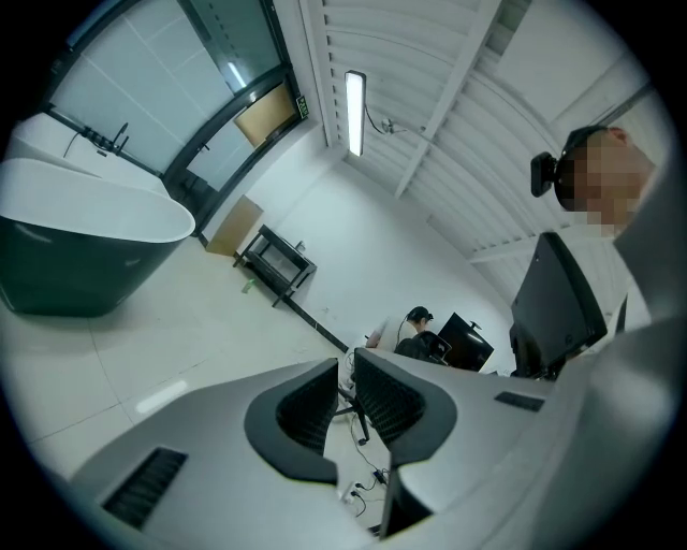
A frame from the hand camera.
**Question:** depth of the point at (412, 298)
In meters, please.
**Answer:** 2.644 meters.

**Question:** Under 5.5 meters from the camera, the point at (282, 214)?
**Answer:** Yes.

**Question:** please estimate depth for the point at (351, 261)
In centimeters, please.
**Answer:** 269.7 centimeters.

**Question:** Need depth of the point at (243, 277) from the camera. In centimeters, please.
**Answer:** 225.3 centimeters.

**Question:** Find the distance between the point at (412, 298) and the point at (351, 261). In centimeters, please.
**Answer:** 122.3 centimeters.

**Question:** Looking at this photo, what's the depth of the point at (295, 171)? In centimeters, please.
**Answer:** 250.0 centimeters.

